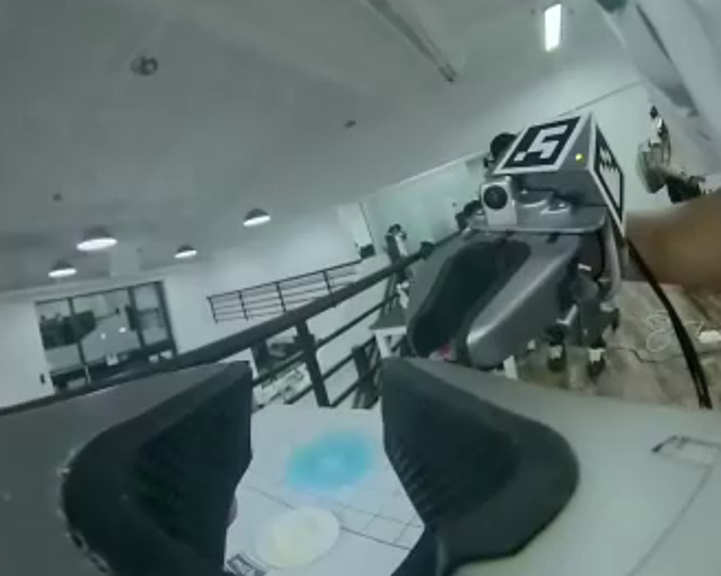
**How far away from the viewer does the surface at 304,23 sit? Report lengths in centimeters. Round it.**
240 cm

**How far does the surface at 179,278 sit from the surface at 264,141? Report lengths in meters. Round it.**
3.56 m

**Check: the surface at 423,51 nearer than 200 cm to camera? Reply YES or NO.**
NO

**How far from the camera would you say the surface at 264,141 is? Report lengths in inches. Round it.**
173 in

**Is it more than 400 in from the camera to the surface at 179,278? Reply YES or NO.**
NO

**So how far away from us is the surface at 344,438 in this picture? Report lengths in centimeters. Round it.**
93 cm

